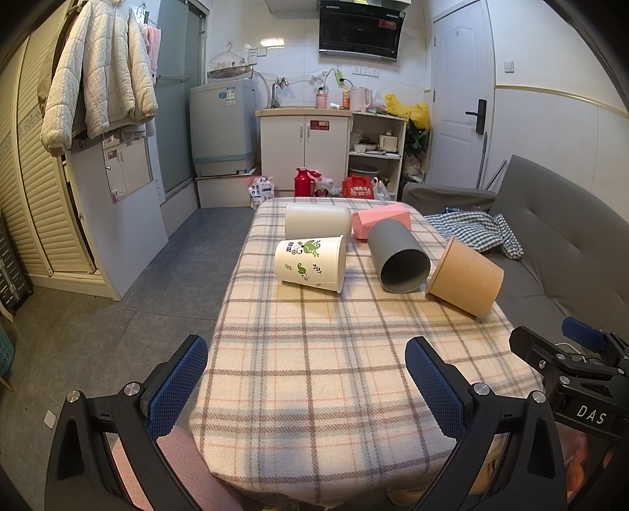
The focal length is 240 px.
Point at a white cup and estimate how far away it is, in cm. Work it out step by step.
Position in the image: (315, 263)
Edges: (308, 285), (311, 238)
Apparent size = √((311 − 308)² + (285 − 238)²) = 47 px
Actual size ≈ 5.7 cm
Depth = focal length × actual size / apparent size = 240 × 5.7 / 47 = 29.1 cm
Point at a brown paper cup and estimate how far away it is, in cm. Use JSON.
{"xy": [466, 279], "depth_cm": 24.4}
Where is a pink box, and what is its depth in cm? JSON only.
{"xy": [363, 220], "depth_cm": 39.7}
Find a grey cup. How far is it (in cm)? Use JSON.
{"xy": [403, 267], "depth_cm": 33.7}
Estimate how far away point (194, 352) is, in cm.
9.1
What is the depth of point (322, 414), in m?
0.18
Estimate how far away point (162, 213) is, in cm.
139.8
